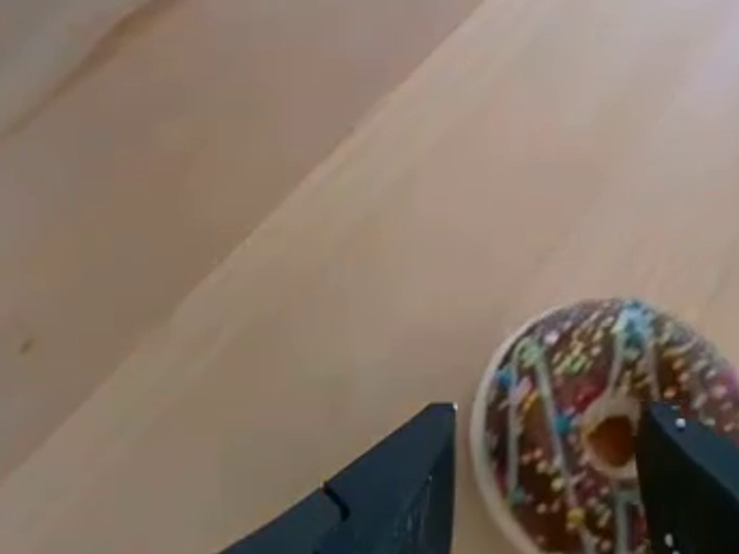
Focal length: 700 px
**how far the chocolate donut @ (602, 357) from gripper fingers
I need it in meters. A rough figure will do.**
0.02 meters

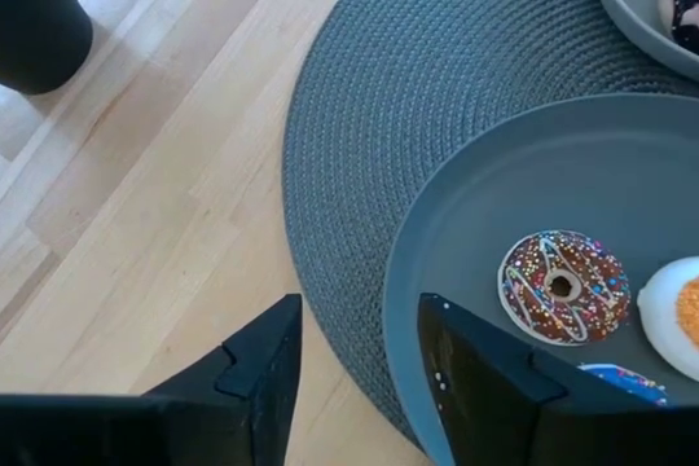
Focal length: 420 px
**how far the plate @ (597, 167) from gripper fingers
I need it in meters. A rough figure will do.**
0.16 meters

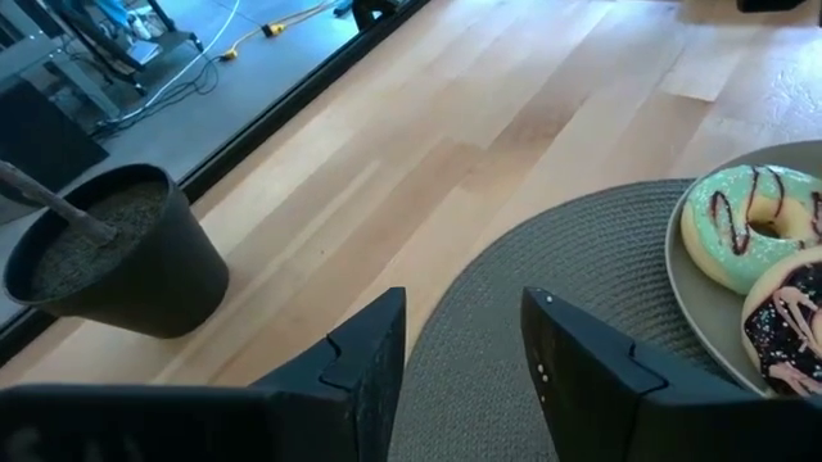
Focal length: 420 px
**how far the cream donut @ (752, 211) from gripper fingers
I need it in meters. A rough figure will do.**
0.23 meters

